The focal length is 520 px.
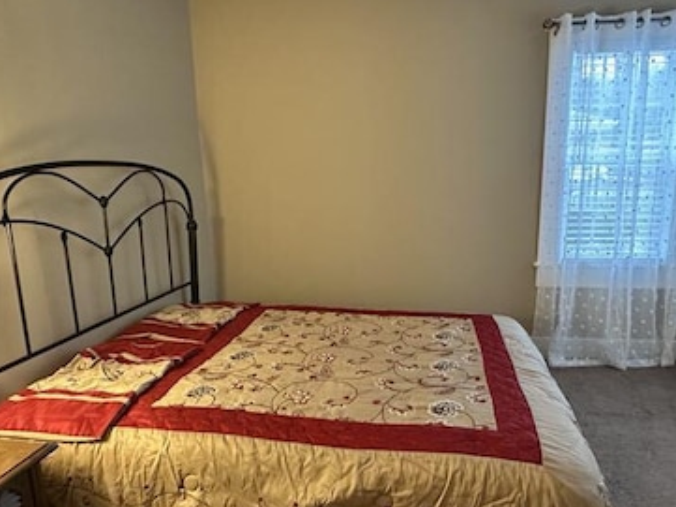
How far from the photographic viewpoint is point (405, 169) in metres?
3.39

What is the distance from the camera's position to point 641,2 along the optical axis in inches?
116

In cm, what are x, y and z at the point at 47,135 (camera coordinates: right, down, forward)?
(-121, -49, 230)

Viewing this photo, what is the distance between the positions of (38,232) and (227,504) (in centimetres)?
141

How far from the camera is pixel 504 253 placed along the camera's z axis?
3362 mm

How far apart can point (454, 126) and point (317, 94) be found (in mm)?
913

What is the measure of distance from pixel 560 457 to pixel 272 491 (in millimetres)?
867

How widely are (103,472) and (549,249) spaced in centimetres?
268

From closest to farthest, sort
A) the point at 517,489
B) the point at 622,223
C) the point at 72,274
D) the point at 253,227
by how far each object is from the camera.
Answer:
the point at 517,489 → the point at 72,274 → the point at 622,223 → the point at 253,227

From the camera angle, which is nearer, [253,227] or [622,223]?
[622,223]

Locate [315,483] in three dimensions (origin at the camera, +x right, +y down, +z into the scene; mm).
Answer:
(-61, 689, 1525)

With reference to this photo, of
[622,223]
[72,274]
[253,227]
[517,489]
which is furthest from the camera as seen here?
[253,227]

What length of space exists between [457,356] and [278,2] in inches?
100

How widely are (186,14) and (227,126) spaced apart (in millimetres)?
733

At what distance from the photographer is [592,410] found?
2.69 m

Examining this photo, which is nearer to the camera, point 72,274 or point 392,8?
point 72,274

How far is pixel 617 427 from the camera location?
2.52 metres

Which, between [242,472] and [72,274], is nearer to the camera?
[242,472]

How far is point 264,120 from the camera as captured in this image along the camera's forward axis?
352 cm

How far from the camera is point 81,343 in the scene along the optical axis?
8.17 feet

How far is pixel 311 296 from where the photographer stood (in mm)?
3653

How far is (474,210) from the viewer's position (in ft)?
11.0

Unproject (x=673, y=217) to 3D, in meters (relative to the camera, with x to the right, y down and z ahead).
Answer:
(2.07, -0.22, 3.02)
